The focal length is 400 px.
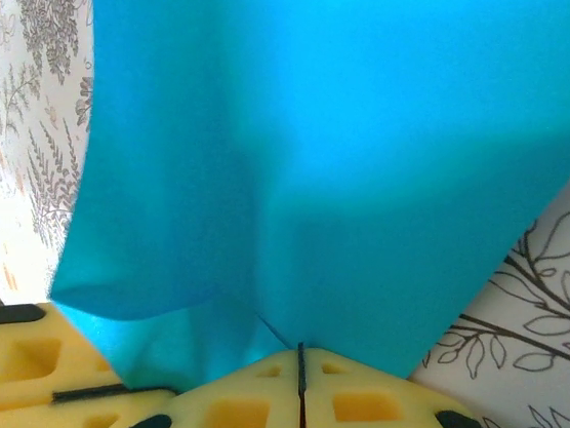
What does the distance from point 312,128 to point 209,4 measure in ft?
0.100

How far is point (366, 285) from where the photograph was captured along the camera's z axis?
0.240 feet

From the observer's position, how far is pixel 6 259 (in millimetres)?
441

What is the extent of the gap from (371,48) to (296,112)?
0.018 metres

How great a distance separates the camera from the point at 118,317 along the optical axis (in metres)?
0.068

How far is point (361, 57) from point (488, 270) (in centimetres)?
3.8

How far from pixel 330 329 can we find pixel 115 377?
0.044 m

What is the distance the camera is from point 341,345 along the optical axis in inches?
3.23

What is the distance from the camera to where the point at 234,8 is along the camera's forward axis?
7.6 centimetres

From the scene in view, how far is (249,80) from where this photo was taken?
7.8 centimetres

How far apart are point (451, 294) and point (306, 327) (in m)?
0.034

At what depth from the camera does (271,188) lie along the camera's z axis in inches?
3.21

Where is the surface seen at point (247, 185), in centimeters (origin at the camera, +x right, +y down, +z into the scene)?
(-0.8, -0.6, 8.5)

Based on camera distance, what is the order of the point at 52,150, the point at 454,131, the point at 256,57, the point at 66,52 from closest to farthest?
1. the point at 454,131
2. the point at 256,57
3. the point at 66,52
4. the point at 52,150

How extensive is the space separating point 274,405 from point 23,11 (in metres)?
0.233

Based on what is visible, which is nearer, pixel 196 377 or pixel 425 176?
pixel 425 176

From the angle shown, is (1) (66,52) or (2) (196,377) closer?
(2) (196,377)

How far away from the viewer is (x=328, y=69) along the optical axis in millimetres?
66

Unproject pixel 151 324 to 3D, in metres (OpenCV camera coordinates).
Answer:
(-0.024, 0.020, 0.072)

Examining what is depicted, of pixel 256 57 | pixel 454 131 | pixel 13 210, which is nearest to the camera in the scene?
pixel 454 131

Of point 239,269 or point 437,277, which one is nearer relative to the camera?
point 437,277

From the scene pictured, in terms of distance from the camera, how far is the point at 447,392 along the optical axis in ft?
0.225

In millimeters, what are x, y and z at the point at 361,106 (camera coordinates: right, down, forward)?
(12, -17, 64)
